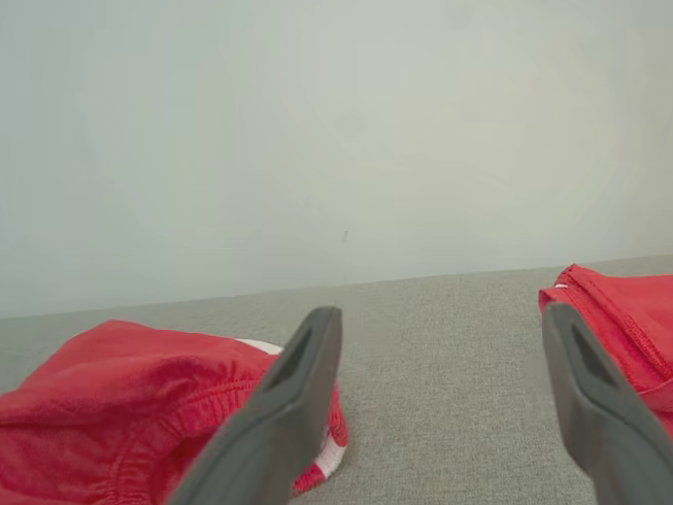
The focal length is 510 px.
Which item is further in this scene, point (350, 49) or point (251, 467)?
point (350, 49)

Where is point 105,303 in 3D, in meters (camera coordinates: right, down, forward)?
(-0.289, 0.068, 0.723)

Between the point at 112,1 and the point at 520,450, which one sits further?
the point at 112,1

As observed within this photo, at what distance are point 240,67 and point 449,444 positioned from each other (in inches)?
18.47

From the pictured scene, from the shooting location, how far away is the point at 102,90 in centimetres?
62.5

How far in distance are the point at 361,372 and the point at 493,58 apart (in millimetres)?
371

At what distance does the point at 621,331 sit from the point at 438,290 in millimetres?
182

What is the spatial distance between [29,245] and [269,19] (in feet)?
1.349

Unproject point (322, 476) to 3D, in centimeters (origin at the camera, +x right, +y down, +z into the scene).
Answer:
(-0.8, 10.8, 24.2)

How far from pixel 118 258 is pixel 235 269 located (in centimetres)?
14.4

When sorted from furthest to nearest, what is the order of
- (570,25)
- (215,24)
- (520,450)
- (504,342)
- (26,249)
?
(26,249)
(215,24)
(570,25)
(504,342)
(520,450)

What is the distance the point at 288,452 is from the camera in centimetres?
8.4

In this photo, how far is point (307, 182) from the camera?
1.998ft

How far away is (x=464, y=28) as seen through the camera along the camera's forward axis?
1.696 feet

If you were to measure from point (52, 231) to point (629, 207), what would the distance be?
2.265ft

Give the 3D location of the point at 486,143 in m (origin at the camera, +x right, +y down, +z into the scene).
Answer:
(0.164, -0.122, 0.548)

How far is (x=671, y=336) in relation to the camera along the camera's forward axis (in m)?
0.223

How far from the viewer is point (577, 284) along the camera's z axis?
31.9 cm

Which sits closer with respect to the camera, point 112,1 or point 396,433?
point 396,433

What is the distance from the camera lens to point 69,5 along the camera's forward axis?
0.603m

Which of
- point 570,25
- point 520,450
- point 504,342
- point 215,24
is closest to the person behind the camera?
point 520,450

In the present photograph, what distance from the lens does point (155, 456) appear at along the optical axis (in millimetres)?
215

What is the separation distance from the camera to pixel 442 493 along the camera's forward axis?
0.720 ft
